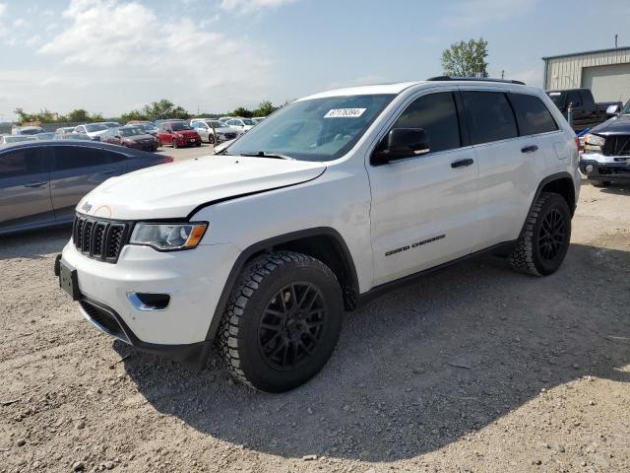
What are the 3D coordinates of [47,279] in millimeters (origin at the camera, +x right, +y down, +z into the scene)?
(-2884, 462, 5480)

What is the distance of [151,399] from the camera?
308 centimetres

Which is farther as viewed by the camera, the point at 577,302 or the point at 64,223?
the point at 64,223

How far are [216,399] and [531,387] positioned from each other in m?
1.89

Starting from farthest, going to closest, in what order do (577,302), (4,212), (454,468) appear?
(4,212) → (577,302) → (454,468)

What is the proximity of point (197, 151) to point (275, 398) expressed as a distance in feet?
83.7

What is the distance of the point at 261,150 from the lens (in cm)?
381

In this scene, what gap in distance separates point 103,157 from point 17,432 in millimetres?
5966

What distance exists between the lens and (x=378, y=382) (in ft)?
10.3

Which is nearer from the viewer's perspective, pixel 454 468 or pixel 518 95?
pixel 454 468

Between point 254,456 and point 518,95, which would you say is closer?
point 254,456

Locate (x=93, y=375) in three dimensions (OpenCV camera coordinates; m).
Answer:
(-1.46, 0.92, 3.34)

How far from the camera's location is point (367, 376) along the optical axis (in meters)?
3.22

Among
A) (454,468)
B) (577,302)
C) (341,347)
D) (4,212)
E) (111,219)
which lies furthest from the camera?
(4,212)

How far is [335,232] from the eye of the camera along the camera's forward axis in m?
3.08

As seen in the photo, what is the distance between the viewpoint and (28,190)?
23.6ft

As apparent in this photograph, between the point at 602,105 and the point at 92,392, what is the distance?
70.6 ft

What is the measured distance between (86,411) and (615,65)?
35.5 meters

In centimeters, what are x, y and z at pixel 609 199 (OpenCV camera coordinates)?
(477, -60, 822)

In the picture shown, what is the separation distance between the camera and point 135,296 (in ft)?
8.66

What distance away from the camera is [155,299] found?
262 centimetres

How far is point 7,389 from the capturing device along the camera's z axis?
3215mm

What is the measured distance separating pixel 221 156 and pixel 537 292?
9.81ft
